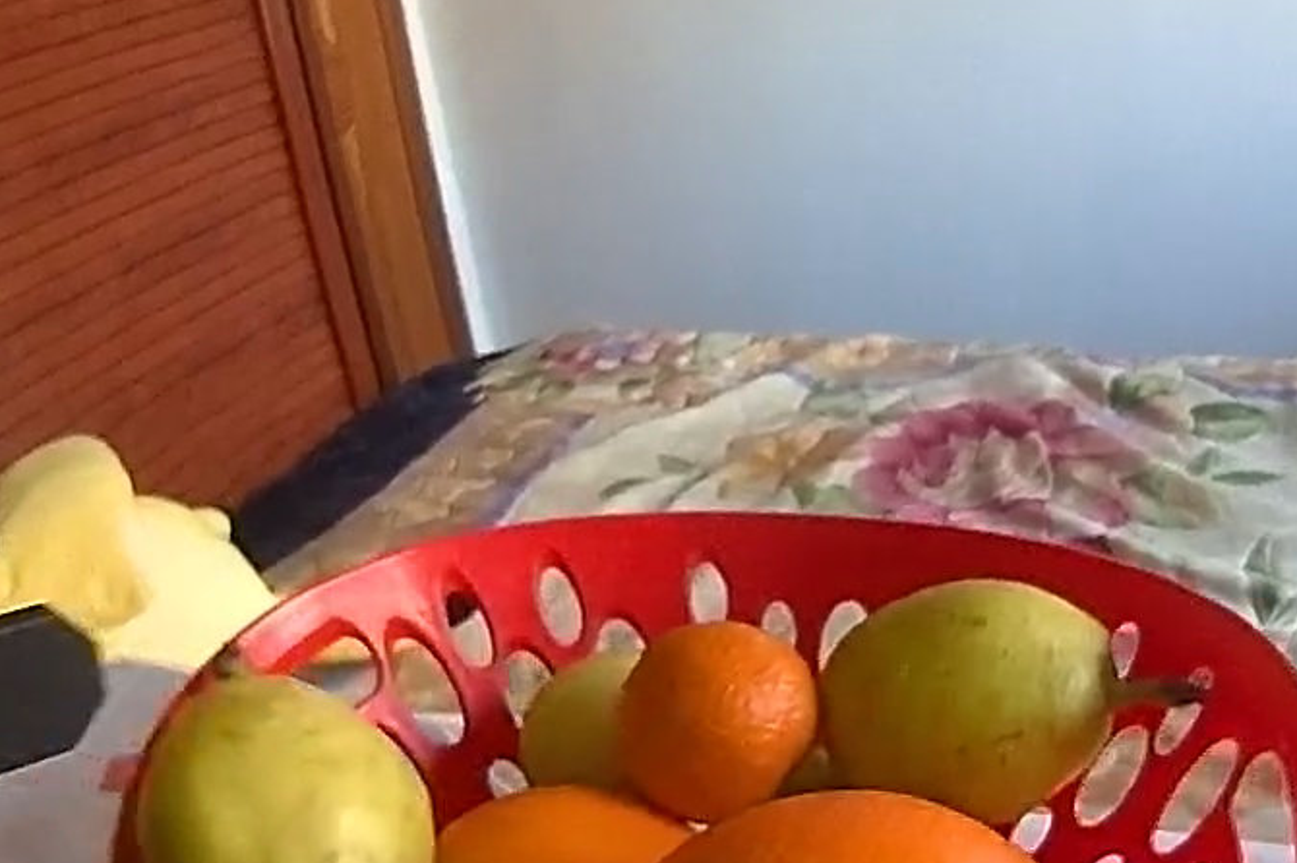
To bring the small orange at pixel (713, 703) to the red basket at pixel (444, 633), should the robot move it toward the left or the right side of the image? Left
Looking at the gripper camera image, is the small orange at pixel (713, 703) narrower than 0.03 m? No
